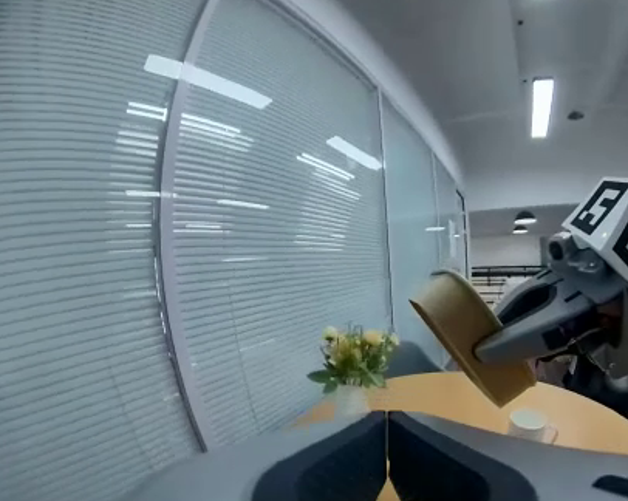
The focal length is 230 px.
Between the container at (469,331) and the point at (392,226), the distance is 128 centimetres.
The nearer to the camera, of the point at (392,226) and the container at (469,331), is the container at (469,331).
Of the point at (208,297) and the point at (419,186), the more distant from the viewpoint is the point at (419,186).
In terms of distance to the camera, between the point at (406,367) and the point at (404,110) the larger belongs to the point at (404,110).
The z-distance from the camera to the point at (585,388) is 53 centimetres.
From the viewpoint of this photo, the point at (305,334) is 84 centimetres away.
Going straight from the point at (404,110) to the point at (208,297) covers 188 centimetres.
